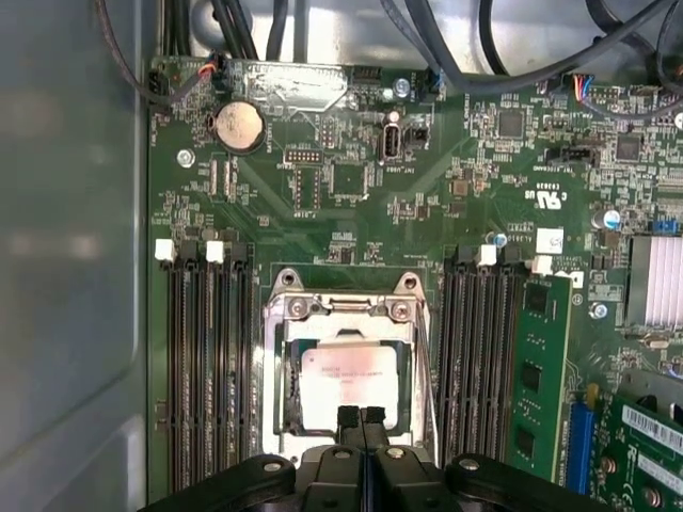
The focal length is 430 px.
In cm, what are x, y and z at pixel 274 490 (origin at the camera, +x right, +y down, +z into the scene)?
(-1.5, 5.4, 9.9)

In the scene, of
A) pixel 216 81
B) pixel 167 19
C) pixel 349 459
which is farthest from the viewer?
pixel 167 19

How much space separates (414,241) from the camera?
0.195 meters

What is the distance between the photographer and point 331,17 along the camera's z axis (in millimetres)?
200

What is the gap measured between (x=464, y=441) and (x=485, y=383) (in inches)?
1.17

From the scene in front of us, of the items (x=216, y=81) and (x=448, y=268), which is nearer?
(x=216, y=81)

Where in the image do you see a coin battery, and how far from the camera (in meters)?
(240, 127), 0.181 meters

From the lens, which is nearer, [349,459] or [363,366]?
[349,459]

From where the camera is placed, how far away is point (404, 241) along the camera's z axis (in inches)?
7.67

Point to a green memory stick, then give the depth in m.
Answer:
(530, 364), 0.184 m

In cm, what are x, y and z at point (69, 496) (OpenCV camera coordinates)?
(-8.9, 7.8, 13.9)

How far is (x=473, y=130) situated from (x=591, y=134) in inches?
2.26

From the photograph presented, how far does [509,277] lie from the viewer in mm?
193

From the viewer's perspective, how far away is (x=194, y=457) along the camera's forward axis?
0.194 metres

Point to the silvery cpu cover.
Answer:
(347, 309)

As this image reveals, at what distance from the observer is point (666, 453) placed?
15.6 centimetres

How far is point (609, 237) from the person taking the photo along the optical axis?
0.645 ft

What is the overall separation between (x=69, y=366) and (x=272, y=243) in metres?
0.090

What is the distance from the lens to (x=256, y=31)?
200mm

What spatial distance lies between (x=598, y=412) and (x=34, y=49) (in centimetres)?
24.9
